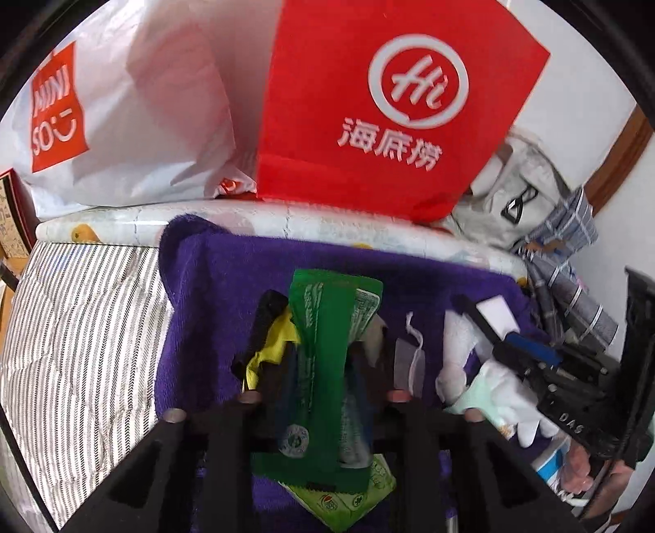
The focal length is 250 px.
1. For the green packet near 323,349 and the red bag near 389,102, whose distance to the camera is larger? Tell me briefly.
Probably the red bag.
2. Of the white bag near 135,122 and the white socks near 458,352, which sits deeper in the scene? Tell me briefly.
Farther: the white socks
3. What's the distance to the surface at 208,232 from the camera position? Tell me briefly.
I'd estimate 15.6cm.
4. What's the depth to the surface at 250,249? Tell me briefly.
Close to 16.5cm.
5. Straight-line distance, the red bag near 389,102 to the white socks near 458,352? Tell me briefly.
Around 21.2cm, point to point.
